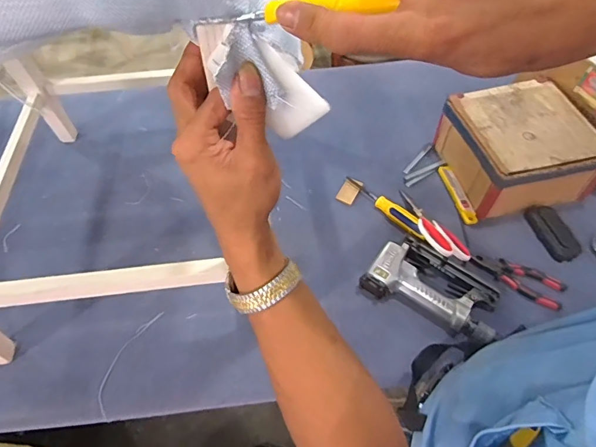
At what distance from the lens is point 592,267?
77.4 centimetres

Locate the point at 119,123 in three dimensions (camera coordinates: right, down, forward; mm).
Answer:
(-413, -233, 960)

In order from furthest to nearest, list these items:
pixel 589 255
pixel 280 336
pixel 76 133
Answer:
pixel 76 133, pixel 589 255, pixel 280 336

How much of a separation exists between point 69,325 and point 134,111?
1.686ft

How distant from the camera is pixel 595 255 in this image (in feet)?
2.57

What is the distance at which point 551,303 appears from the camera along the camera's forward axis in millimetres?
740

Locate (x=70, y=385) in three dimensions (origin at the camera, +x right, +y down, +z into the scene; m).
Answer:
(-0.348, 0.246, 0.653)

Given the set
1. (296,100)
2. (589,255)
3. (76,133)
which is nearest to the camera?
(296,100)

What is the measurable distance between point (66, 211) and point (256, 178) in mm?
694

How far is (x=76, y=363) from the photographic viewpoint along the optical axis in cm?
66.7

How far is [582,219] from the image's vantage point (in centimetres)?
81.6

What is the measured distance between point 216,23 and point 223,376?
1.819 ft

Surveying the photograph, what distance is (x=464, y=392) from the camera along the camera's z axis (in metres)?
0.45

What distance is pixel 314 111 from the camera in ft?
0.99

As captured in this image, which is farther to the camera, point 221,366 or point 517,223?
point 517,223

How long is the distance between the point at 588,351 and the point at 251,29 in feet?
1.08

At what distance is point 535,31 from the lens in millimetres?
191

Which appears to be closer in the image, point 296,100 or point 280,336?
point 296,100

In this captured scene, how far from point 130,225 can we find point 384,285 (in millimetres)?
489

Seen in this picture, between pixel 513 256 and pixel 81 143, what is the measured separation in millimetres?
926

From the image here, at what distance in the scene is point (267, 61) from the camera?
0.926ft

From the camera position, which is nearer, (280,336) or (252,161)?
(252,161)

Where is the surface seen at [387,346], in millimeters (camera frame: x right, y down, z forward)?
(143, 195, 701)
